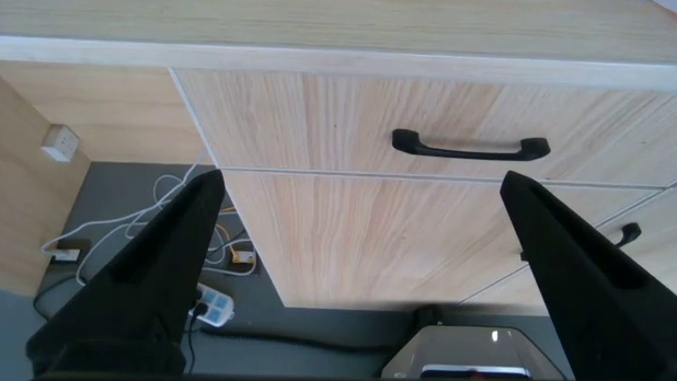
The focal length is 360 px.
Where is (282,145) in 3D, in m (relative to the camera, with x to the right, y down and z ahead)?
(-0.047, -0.038, 0.309)

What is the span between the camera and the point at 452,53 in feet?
0.72

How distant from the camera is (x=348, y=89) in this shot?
0.25 meters

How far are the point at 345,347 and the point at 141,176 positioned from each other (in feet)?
2.50

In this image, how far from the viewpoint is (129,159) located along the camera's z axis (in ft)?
3.59

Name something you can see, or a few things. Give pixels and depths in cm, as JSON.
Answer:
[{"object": "drawers", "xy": [351, 113], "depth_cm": 27.1}]

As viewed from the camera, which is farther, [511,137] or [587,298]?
[511,137]

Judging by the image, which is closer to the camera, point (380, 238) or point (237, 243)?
point (380, 238)

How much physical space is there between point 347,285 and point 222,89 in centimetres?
54.0

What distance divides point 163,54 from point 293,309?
33.35 inches

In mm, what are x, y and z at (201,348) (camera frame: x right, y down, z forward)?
(-344, 398, 914)

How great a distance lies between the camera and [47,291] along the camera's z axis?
0.95 metres

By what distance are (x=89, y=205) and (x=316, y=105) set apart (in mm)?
1042

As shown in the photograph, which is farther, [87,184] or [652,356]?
[87,184]

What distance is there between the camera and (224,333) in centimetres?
93.1

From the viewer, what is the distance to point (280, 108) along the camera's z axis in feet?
0.88

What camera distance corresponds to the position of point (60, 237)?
3.268ft

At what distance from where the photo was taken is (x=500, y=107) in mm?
261
